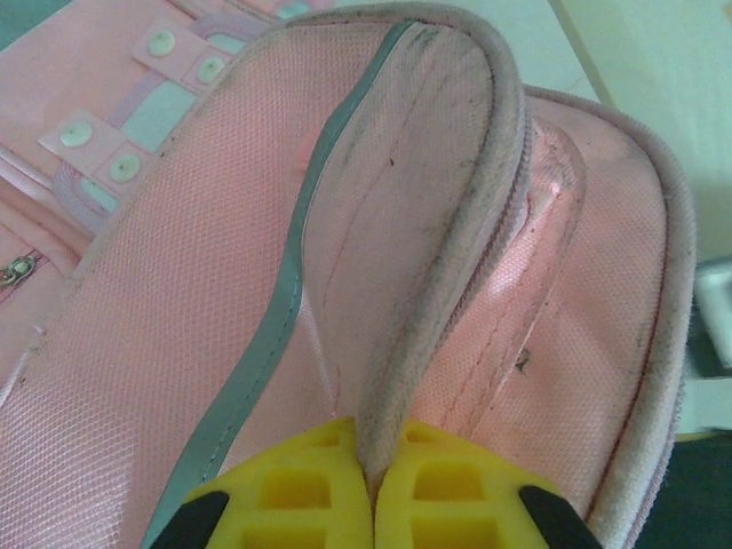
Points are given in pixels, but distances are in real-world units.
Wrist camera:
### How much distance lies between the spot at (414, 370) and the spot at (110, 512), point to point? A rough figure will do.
approximately 12cm

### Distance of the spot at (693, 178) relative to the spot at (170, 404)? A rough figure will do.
approximately 59cm

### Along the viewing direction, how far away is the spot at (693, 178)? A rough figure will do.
approximately 51cm

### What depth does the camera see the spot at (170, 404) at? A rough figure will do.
approximately 14cm

